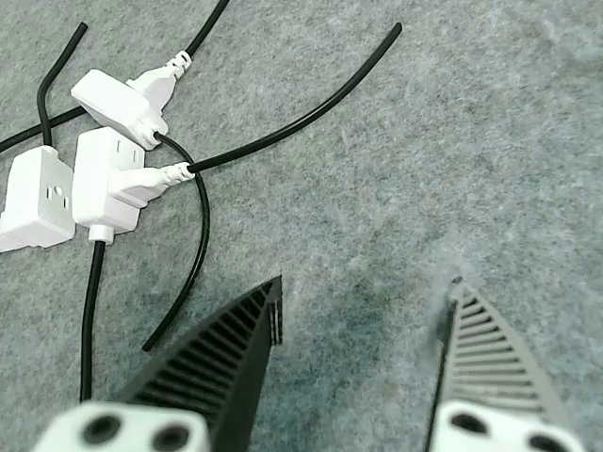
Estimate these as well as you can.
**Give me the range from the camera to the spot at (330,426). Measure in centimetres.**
The depth is 14.9 cm.

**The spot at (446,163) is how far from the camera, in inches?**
6.8 in.

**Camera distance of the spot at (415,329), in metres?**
Around 0.152 m.

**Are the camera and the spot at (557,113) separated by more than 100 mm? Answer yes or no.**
yes

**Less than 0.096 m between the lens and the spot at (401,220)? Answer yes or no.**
no

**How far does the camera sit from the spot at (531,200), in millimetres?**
The spot at (531,200) sits about 155 mm away.

